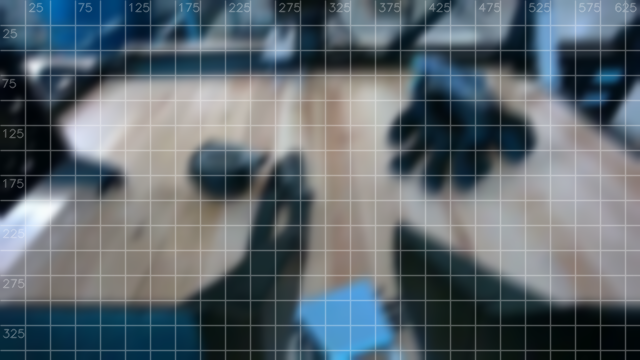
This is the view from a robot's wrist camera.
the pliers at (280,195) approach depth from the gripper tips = 190mm
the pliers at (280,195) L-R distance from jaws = Left 50mm
